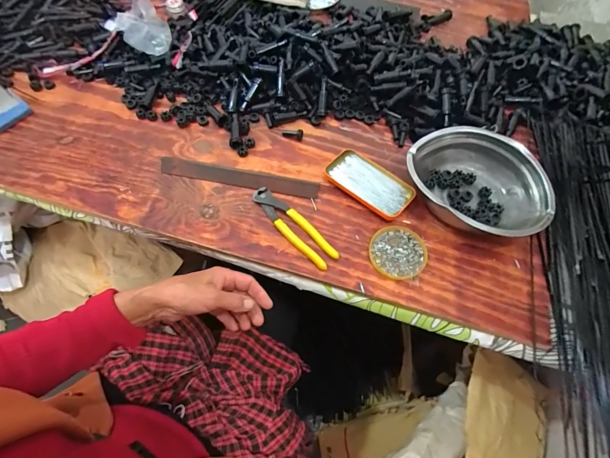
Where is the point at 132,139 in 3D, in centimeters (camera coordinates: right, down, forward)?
(-31.7, -16.5, 62.9)

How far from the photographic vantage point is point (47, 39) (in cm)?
75.3

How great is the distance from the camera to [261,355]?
22.86 inches

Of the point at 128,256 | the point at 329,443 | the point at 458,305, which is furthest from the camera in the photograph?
the point at 329,443

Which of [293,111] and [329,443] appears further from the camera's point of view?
[329,443]

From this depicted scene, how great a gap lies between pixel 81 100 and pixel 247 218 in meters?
0.442

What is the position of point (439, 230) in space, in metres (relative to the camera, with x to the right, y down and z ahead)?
(0.213, 0.002, 0.554)

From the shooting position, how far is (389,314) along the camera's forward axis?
51.8cm

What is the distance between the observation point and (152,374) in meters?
0.551

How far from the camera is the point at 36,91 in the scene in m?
0.683

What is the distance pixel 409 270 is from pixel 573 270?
24.5cm

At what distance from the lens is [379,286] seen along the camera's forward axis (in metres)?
0.503

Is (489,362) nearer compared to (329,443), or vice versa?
(489,362)

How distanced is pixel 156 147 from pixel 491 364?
0.759 meters

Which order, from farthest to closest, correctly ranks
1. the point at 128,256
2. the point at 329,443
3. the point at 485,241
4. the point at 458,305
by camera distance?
the point at 329,443, the point at 128,256, the point at 485,241, the point at 458,305

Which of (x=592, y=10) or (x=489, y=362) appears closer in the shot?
(x=489, y=362)

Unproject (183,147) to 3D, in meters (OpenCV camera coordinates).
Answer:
(-0.220, -0.147, 0.618)

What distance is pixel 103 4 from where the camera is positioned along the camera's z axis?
0.837 m

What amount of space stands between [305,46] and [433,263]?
0.472 meters

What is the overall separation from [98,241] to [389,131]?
0.764m

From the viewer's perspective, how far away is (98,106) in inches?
26.12

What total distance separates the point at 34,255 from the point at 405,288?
107.0cm

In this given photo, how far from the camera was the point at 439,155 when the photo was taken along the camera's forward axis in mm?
593
